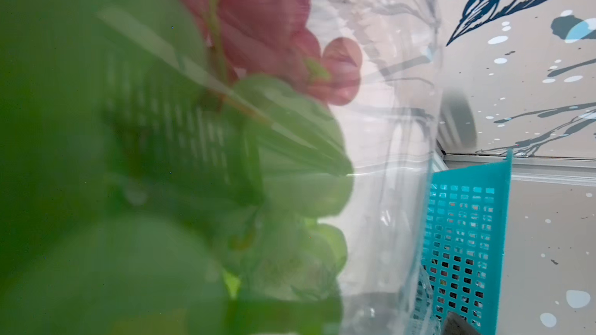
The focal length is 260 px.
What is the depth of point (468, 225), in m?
0.33
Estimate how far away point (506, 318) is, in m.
0.53
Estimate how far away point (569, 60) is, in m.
0.26
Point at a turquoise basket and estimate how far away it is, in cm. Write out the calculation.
Location: (470, 192)
Edge pixels: (428, 278), (500, 285)
Apparent size = √((500 − 428)² + (285 − 278)²) = 72 px
Actual size ≈ 8.4 cm
Distance from the camera = focal length × actual size ÷ apparent size = 260 × 8.4 ÷ 72 = 30.3 cm
